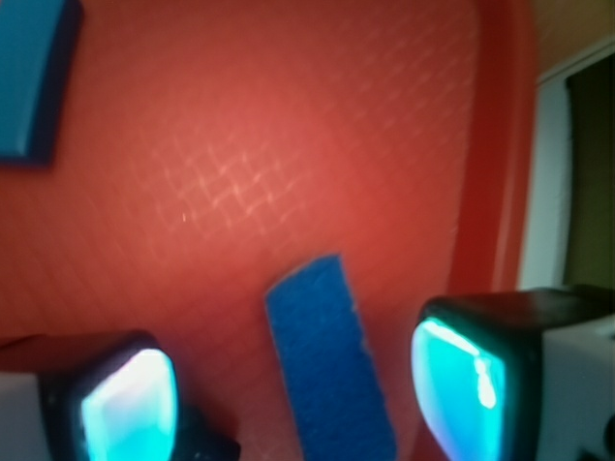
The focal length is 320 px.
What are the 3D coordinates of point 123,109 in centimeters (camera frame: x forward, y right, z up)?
(10.0, -6.0, 4.0)

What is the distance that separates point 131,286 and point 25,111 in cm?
6.0

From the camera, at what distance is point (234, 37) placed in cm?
10.9

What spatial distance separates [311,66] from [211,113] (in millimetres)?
40

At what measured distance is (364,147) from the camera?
0.383 feet

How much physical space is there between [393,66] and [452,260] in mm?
77

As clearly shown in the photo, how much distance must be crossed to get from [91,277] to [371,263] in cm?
9.2

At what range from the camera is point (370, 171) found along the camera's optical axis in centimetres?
11.6

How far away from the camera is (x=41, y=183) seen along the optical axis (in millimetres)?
93

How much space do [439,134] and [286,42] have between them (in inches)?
2.62

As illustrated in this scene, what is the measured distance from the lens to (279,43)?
0.370 feet

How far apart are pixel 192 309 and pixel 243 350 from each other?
2.1 centimetres

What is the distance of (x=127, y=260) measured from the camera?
0.10 m

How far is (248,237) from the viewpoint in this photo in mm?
106

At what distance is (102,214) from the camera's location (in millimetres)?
96

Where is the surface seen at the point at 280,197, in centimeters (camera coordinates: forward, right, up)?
(10.9, -0.9, 1.1)

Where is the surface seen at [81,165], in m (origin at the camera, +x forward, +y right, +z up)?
(0.096, -0.072, 0.021)

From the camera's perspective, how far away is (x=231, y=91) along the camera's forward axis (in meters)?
0.11
